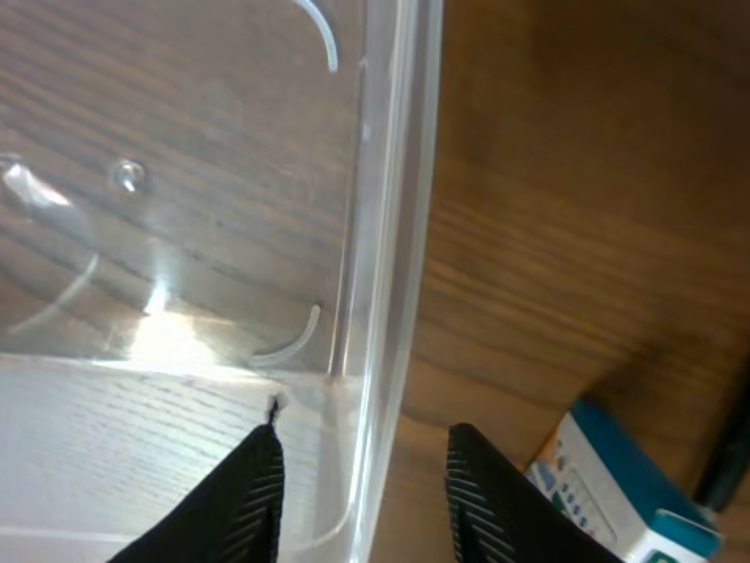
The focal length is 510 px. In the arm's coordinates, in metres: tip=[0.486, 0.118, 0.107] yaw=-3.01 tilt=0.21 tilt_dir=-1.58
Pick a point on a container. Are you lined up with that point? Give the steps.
Container: pixel (150, 161)
Going straight down, the gripper lands at: (355, 301)
Error right in the image ≈ -0.079 m
Error up in the image ≈ 0.056 m
Image right, in the arm's axes = (cos(yaw), sin(yaw)) = (cos(-3.01), sin(-3.01)) = (-0.991, -0.131)
Image up, in the arm's axes = (-sin(yaw), cos(yaw)) = (0.131, -0.991)
Move = error right · image right + error up · image up = -0.079 · (-0.991, -0.131) + 0.056 · (0.131, -0.991) = (0.086, -0.045) m
New position = tip + move = (0.486, 0.118) + (0.086, -0.045) = (0.572, 0.073) m
Length of the move = √(0.086² + (-0.045)²) = 0.097 m
Lined up (within 0.02 m)? 0.097 ≥ 0.02, so no
